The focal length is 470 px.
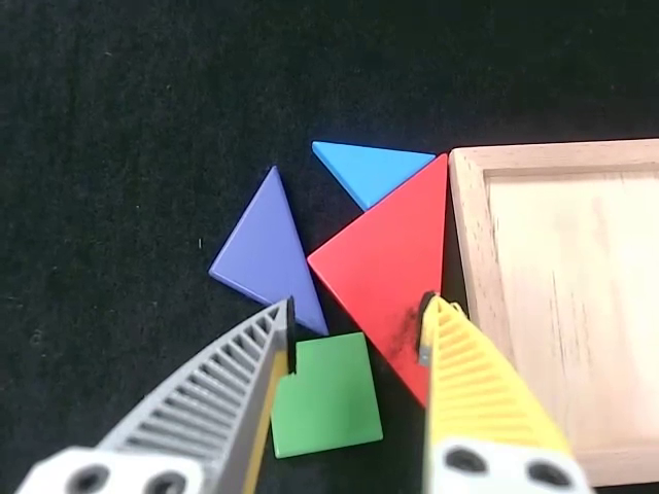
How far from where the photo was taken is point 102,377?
6.47 inches

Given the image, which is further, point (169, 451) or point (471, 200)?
point (471, 200)

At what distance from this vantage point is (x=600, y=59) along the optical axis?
19.6cm

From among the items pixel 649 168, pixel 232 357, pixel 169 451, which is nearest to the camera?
pixel 169 451

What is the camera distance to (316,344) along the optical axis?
0.157 metres

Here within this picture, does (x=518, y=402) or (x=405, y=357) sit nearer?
(x=518, y=402)

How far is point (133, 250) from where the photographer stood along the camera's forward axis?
176mm

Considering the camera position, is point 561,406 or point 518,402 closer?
point 518,402

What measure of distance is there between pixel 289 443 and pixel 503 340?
8.1 centimetres

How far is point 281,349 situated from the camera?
0.115 metres

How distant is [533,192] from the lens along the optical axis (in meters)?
0.180

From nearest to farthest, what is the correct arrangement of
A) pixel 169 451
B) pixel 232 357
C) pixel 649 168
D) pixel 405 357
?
pixel 169 451 < pixel 232 357 < pixel 405 357 < pixel 649 168

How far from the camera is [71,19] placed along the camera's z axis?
20.1cm

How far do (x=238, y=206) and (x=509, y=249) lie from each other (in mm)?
103

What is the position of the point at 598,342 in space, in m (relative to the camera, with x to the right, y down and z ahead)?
(0.100, 0.036, 0.168)

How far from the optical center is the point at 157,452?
7.7cm

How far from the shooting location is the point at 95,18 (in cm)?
20.1

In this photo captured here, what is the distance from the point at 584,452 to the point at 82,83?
0.233 meters

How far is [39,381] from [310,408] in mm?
96

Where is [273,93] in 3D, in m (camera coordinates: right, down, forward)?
(-0.018, -0.061, 0.192)

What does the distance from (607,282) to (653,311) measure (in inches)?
0.75

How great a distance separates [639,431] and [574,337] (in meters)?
0.037

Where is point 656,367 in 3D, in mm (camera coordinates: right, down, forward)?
(120, 45, 166)
